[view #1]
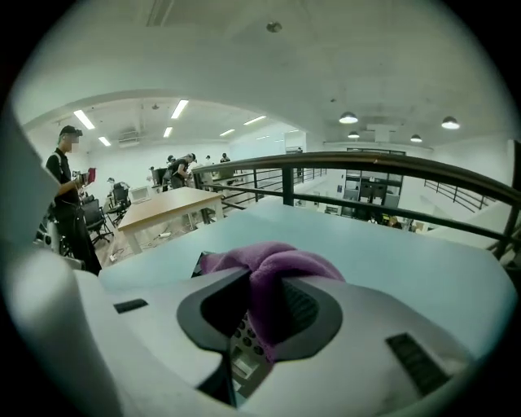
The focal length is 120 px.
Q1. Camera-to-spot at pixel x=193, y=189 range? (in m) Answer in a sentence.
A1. In this image, the depth of the spot at pixel x=193, y=189 is roughly 1.44m.

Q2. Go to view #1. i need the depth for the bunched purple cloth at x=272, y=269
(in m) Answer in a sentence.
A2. The estimated depth of the bunched purple cloth at x=272, y=269 from the camera is 0.09m.

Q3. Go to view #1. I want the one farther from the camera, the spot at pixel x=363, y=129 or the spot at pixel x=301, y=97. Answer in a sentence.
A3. As for the spot at pixel x=363, y=129 and the spot at pixel x=301, y=97, the farther away is the spot at pixel x=363, y=129.

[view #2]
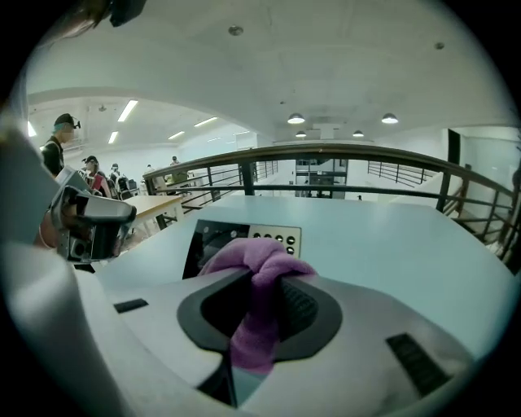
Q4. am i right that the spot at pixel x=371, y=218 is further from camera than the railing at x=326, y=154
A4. No.

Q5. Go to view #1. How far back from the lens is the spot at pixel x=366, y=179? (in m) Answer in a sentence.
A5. From where the picture was taken, the spot at pixel x=366, y=179 is about 5.35m away.

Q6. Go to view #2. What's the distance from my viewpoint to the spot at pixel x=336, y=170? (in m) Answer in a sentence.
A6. From where the picture was taken, the spot at pixel x=336, y=170 is about 6.71m away.

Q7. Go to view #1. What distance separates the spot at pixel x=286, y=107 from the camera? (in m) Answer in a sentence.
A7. The estimated depth of the spot at pixel x=286, y=107 from the camera is 2.77m.

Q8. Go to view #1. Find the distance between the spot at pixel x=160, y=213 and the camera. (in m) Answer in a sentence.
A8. In camera coordinates, the spot at pixel x=160, y=213 has a depth of 0.70m.

